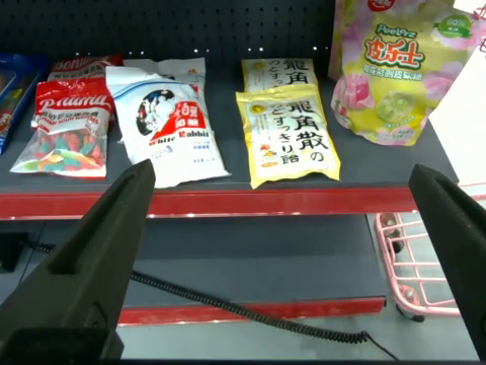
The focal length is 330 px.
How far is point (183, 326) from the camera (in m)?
0.79
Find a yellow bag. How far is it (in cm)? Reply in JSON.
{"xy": [291, 147], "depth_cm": 46.8}
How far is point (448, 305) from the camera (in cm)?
80.8
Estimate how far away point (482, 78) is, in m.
1.41
